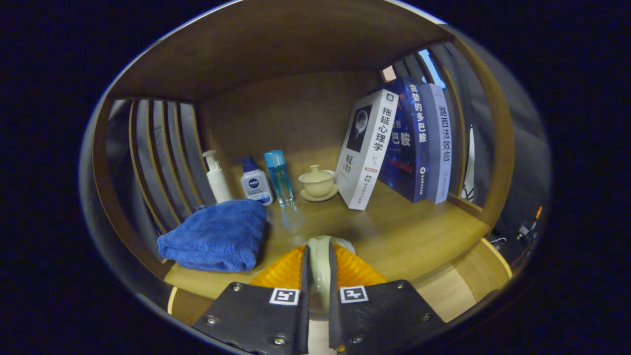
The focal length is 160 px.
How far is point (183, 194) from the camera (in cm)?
24.7
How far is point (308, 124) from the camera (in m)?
0.38
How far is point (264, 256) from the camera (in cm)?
19.6
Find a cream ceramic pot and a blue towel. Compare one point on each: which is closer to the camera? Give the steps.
Cream ceramic pot: pixel (316, 180), depth: about 30.7 cm
Blue towel: pixel (213, 243), depth: about 14.9 cm
Depths: 14.9 < 30.7
Closer: blue towel
